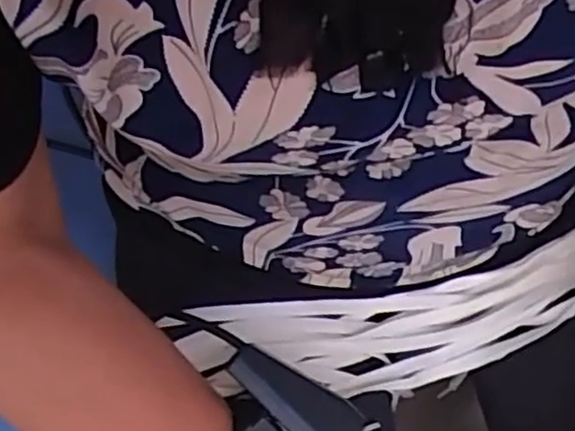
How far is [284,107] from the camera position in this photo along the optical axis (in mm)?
282

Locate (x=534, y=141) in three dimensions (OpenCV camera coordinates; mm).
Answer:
(121, -36, 346)

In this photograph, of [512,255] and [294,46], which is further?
[512,255]

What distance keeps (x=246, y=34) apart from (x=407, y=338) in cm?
23.0

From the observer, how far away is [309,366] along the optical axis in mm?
402

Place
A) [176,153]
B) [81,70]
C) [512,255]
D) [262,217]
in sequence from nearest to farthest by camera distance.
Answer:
[81,70], [176,153], [262,217], [512,255]

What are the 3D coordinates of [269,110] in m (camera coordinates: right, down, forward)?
(-0.007, -0.042, 0.281)

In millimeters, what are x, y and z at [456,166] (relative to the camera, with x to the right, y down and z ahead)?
(83, -24, 347)

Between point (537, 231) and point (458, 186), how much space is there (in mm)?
78

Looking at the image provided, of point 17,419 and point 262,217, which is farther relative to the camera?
point 262,217

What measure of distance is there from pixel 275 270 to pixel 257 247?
0.016 m

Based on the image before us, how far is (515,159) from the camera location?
1.143 feet

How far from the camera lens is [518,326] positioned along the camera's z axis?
409 mm

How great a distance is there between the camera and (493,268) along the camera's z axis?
0.411 metres

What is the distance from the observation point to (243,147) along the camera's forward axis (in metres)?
0.301

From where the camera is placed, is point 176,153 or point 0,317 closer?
point 0,317

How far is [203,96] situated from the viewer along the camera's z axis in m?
0.278

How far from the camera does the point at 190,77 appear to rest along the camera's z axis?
273 mm

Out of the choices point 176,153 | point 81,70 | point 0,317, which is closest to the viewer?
point 81,70

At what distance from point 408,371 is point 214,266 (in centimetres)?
13.1

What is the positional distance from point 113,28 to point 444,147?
15.2 cm

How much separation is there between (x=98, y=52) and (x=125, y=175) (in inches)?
6.57

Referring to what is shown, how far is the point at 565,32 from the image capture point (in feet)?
0.881
